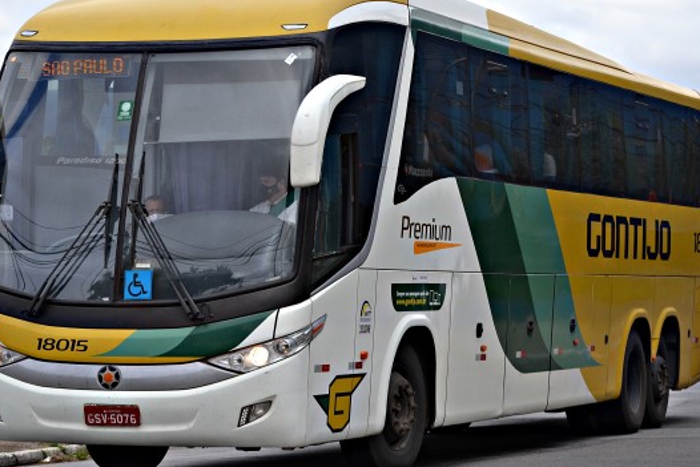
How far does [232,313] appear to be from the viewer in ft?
37.4

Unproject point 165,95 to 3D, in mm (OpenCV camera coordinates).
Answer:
(-1309, -983, 11983)

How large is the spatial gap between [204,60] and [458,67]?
3.17 meters

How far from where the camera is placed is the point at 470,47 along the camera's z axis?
14.9m

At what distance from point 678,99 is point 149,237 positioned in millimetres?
11043

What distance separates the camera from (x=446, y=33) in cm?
1426

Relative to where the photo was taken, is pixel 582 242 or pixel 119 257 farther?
pixel 582 242

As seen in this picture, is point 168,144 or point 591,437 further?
point 591,437

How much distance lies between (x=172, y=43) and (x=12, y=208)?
1650mm

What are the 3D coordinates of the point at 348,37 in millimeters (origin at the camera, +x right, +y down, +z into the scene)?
(-15, -1436, 12401)

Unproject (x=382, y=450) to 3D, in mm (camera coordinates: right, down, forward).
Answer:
(250, 1662, 12949)

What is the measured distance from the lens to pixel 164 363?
11.4 m

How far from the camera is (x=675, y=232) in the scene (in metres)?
20.4

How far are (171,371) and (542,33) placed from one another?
723 cm

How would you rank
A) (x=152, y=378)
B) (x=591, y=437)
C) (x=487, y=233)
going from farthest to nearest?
(x=591, y=437), (x=487, y=233), (x=152, y=378)

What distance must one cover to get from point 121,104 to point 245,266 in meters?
1.55

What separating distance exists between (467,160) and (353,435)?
325 cm

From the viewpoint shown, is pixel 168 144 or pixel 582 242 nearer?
pixel 168 144

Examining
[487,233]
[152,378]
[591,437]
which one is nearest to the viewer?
[152,378]

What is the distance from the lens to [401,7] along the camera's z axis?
13344 millimetres

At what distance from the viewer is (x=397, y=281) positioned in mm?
13100

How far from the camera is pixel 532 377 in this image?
1600 centimetres

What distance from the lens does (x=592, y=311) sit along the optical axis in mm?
17693
